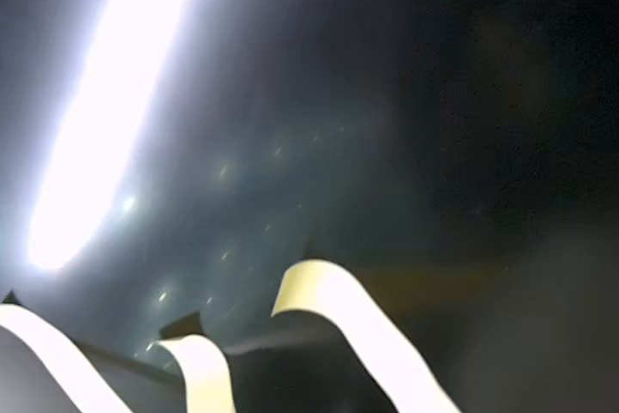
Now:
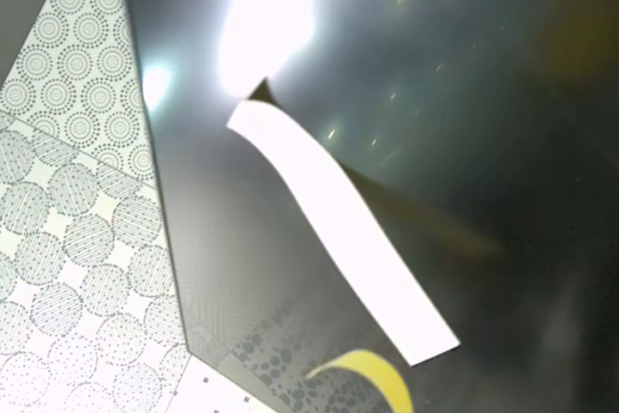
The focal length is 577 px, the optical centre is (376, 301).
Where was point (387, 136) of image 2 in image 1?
[96, 324]
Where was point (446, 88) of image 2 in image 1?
[119, 299]
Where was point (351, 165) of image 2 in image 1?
[80, 343]
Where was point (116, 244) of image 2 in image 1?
out of view
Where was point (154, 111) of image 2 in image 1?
out of view
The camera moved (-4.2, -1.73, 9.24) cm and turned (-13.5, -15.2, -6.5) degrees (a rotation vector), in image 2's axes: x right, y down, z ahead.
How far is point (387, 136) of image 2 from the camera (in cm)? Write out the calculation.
Same point in image 1: (96, 324)
Lens distortion: small, but non-square pixels can throw off triangulation
Depth by eye ~ 12.3 cm
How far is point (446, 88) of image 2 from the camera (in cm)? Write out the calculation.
Same point in image 1: (119, 299)
Lens distortion: small, but non-square pixels can throw off triangulation
Depth by eye ~ 10.5 cm
